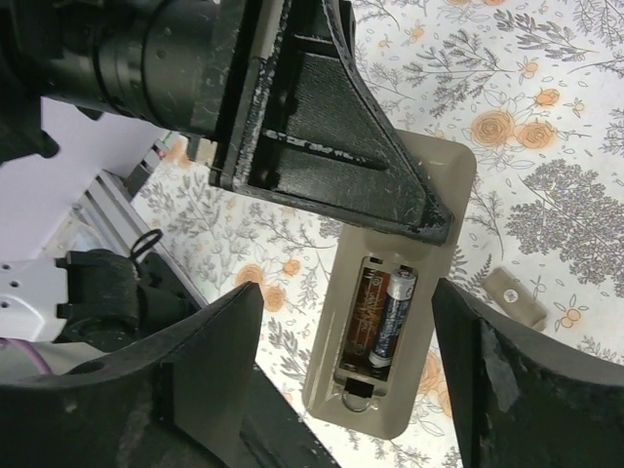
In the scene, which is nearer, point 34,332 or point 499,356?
point 499,356

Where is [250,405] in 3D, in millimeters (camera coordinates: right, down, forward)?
(-63, 177, 439)

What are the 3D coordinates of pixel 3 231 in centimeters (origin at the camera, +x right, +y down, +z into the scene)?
(-45.7, -0.3, 66.5)

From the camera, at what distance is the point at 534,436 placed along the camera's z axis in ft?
0.215

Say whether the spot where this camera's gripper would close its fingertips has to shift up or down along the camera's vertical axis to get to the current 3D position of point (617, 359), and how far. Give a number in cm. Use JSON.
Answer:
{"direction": "down", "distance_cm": 7.4}

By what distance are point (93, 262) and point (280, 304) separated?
0.605 ft

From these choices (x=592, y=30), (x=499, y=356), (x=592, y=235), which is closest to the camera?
(x=499, y=356)

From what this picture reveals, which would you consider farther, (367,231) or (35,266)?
(35,266)

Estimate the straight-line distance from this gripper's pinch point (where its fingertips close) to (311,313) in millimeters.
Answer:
293

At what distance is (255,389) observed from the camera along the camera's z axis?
0.441 metres

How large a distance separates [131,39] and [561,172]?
0.340 metres

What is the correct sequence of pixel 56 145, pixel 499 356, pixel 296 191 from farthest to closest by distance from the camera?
pixel 56 145 > pixel 296 191 > pixel 499 356

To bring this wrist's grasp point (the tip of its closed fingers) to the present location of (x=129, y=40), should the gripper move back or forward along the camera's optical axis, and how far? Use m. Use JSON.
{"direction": "forward", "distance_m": 0.028}

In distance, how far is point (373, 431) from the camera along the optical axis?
0.580 ft

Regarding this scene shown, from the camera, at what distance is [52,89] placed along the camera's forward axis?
20.3cm

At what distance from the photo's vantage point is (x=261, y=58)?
0.503 feet

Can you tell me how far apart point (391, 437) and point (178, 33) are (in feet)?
0.612

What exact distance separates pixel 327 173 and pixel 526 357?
10.6 cm

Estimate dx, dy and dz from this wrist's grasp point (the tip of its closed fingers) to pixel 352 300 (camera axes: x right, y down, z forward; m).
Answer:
(0.005, 0.008, 0.027)

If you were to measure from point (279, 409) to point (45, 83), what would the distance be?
1.116 feet

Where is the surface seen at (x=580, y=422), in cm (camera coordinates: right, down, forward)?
(3.6, 2.5, 5.2)

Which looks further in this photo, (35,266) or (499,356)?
(35,266)

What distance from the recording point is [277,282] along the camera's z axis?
18.40 inches

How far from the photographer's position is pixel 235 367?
117 mm

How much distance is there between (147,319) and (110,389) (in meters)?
0.426

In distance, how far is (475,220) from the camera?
0.377 m

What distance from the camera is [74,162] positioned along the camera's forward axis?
667 millimetres
